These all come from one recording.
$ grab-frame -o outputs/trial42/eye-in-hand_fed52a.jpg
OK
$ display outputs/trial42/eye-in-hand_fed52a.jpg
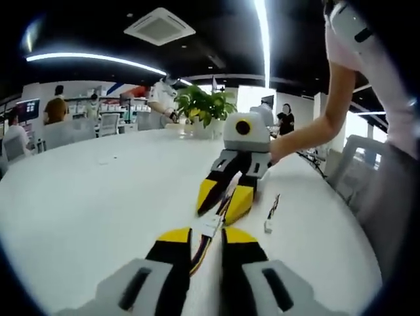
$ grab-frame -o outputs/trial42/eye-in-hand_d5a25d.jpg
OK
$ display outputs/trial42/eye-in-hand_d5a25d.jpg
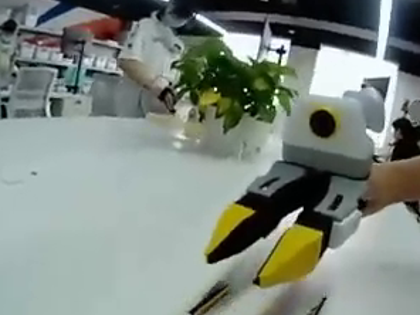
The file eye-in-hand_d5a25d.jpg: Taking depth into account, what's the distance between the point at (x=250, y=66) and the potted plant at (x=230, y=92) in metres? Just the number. 0.10
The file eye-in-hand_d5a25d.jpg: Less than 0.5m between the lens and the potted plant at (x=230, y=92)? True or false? False.
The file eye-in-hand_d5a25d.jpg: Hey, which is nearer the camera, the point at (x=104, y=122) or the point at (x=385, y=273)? point at (x=385, y=273)
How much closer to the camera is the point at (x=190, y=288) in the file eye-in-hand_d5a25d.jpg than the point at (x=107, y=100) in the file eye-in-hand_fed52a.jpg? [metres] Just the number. 3.67
